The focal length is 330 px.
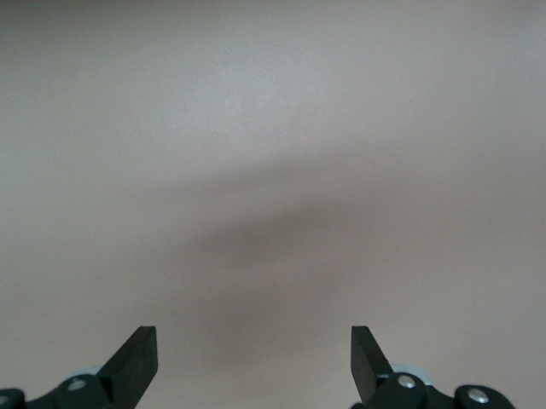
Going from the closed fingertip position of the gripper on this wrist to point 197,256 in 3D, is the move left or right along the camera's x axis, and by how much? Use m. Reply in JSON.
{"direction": "left", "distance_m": 0.111}

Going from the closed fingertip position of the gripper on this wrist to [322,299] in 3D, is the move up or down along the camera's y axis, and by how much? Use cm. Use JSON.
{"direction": "down", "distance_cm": 8.6}

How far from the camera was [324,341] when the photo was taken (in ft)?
1.804

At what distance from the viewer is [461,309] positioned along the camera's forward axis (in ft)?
1.785

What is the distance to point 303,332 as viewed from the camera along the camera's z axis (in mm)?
545

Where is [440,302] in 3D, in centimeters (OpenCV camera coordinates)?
(27.2, 15.6, 54.1)

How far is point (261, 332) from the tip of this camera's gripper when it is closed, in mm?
405

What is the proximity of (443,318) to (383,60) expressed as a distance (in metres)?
0.420

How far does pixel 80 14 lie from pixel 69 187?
0.782ft

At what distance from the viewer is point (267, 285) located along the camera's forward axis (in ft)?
1.732

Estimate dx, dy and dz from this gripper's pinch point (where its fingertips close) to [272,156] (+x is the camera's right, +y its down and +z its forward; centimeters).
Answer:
(0.6, -13.8, 32.2)

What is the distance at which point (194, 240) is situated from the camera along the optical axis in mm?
508

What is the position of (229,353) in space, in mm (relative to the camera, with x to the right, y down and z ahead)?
(-76, 242, 549)

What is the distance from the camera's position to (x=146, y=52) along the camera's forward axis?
0.450 meters

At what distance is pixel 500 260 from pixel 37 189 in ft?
2.375

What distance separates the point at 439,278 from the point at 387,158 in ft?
0.707

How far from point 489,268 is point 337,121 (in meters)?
0.345

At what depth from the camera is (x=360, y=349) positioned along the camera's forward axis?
132mm

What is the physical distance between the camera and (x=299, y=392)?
22.41 inches

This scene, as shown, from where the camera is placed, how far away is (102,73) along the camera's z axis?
0.453 meters

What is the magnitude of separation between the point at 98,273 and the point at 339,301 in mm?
383

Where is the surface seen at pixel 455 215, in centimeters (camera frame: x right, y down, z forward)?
(28.0, 1.1, 51.2)
